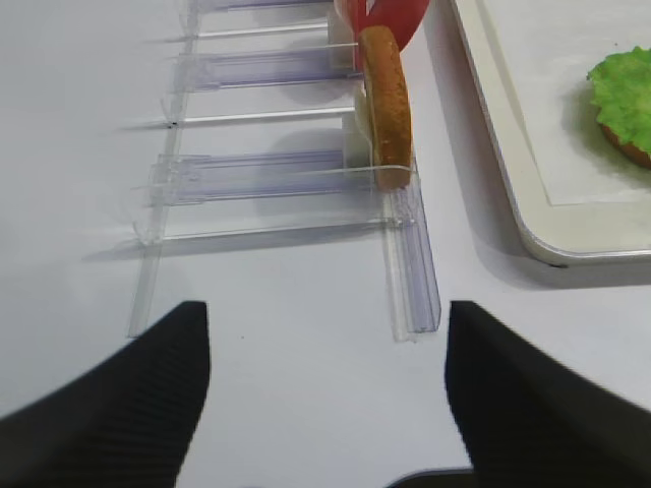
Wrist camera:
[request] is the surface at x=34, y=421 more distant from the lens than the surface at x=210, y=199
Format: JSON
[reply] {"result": false}
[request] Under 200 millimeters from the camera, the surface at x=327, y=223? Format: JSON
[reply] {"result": false}
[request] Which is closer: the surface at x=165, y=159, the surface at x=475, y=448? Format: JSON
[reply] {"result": "surface at x=475, y=448"}
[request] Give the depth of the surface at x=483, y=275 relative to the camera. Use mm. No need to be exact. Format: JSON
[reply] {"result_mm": 305}
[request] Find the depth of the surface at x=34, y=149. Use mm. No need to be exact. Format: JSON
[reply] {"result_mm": 386}
